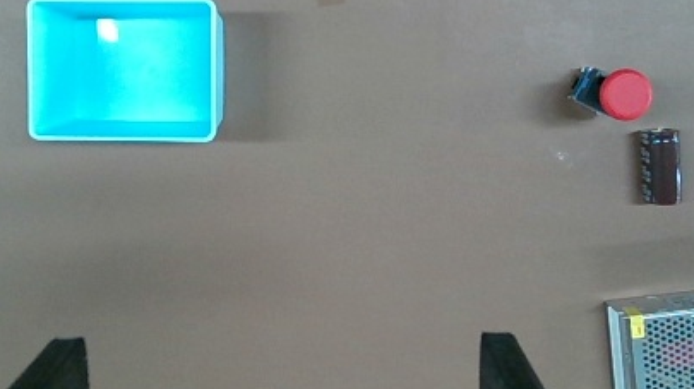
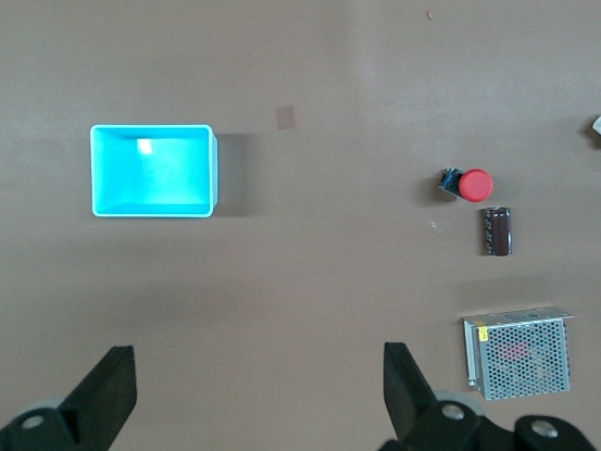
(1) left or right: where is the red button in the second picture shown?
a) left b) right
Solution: b
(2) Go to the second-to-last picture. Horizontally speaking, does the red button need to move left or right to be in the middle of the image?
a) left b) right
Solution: a
